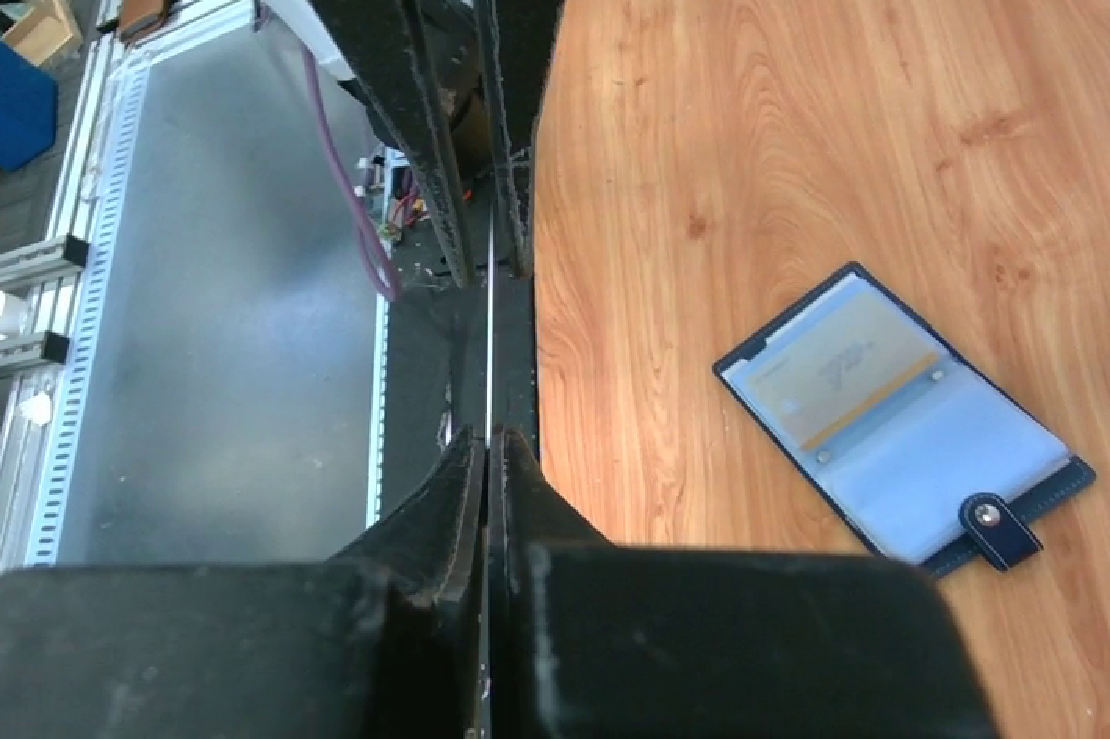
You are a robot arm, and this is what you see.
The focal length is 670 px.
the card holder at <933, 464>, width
~10.4 centimeters.
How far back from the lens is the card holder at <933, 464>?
~34.0 centimeters.
